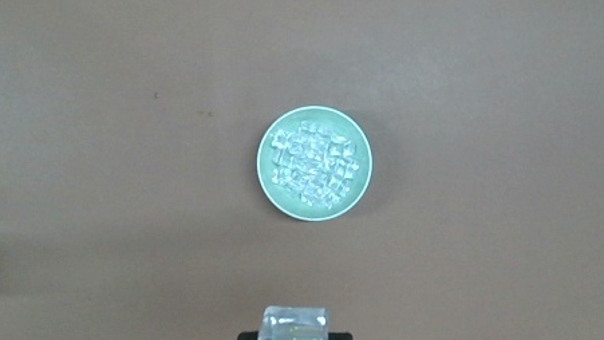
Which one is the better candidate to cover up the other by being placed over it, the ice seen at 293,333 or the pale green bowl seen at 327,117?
the pale green bowl
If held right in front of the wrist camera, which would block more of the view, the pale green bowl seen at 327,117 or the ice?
the pale green bowl
